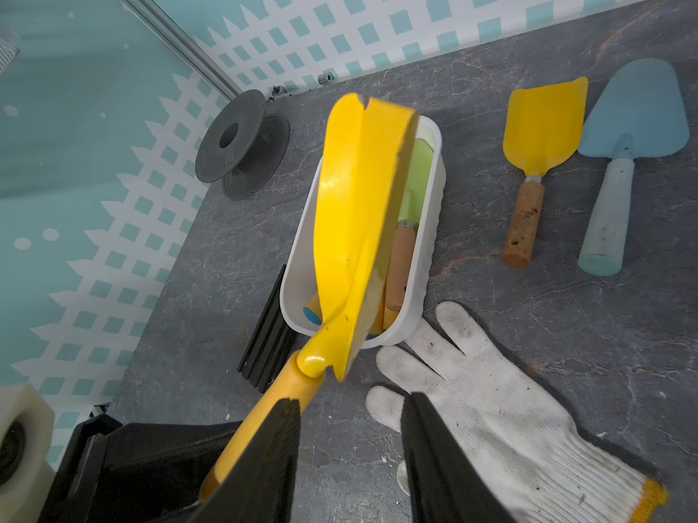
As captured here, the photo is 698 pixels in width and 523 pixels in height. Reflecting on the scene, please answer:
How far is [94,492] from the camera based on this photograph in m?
0.138

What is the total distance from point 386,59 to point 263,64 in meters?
0.285

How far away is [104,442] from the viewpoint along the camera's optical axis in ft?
0.510

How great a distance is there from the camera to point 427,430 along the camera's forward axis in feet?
0.274

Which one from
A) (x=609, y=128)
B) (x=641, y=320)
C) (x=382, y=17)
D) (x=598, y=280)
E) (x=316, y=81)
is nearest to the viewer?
(x=641, y=320)

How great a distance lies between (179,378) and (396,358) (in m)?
0.399

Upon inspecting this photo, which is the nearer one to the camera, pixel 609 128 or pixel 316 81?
pixel 609 128

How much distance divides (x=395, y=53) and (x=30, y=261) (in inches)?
28.52

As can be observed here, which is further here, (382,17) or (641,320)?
(382,17)

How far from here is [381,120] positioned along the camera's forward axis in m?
0.102

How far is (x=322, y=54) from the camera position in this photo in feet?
1.807

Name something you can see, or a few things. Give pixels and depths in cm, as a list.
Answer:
- pale blue trowel [631,113]: 25.9 cm
- small yellow shovel [542,131]: 29.7 cm

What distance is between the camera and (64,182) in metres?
0.536

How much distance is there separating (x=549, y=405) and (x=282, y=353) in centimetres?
29.0

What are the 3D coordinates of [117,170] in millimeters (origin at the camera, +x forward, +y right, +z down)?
(594, -472, -174)

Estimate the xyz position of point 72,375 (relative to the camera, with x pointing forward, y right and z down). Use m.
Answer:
(0.588, -0.547, 0.211)

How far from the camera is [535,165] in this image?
0.296 m

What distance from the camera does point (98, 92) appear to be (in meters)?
0.553
